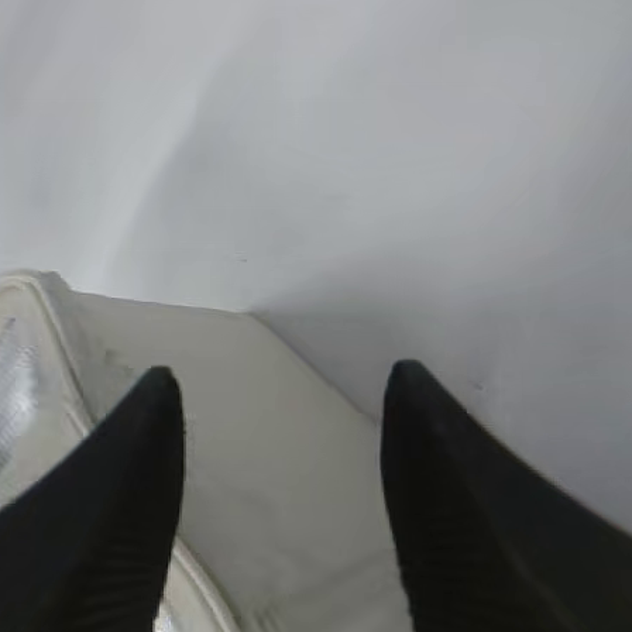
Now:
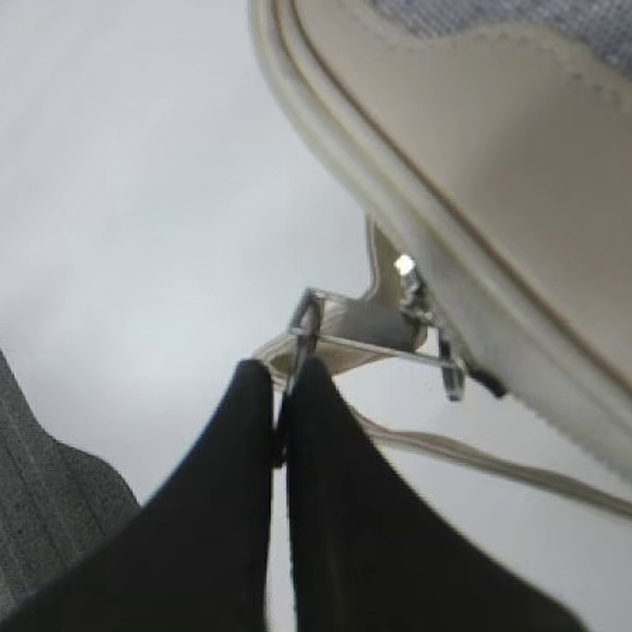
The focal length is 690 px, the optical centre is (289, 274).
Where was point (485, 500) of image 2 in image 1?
out of view
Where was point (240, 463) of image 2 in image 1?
on the gripper
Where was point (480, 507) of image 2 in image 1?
out of view
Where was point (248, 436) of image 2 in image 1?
on the gripper
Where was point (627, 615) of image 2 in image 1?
out of view
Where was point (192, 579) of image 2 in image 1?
on the gripper
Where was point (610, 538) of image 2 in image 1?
out of view
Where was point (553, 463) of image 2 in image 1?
out of view
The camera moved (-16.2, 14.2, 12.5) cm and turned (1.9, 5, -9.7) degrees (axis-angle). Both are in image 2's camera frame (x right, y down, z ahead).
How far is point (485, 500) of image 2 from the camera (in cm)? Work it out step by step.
Same point in image 1: out of view, so can't triangulate
Estimated depth ~ 18.2 cm
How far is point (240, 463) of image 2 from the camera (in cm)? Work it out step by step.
Same point in image 1: it moves with the camera, so can't triangulate
Estimated depth ~ 8.5 cm
